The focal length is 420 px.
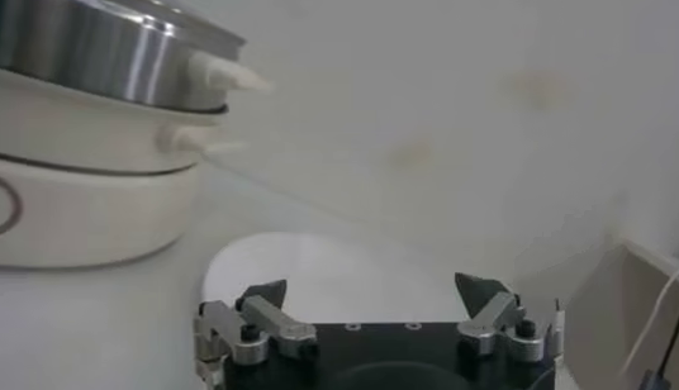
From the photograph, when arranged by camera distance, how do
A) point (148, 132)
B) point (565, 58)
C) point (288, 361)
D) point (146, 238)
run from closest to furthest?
point (288, 361) → point (148, 132) → point (146, 238) → point (565, 58)

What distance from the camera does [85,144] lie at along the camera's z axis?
301mm

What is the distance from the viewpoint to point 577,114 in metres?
0.67

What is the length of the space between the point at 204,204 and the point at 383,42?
14.99 inches

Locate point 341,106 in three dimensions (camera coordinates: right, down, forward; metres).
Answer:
(0.004, -0.149, 0.705)

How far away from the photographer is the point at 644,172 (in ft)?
2.21

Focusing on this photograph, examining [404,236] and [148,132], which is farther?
[404,236]

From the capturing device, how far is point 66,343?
0.904ft

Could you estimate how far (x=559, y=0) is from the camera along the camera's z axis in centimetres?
63.4

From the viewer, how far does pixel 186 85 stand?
1.094 feet

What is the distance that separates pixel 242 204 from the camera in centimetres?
61.4

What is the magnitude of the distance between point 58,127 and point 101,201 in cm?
6.5

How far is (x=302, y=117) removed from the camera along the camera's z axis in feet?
2.34

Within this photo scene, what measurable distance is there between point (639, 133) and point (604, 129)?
5.6 centimetres

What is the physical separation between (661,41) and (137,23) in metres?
0.74

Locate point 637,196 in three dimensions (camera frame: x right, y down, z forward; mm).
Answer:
(504, 3, 681)

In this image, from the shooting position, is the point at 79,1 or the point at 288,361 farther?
the point at 79,1
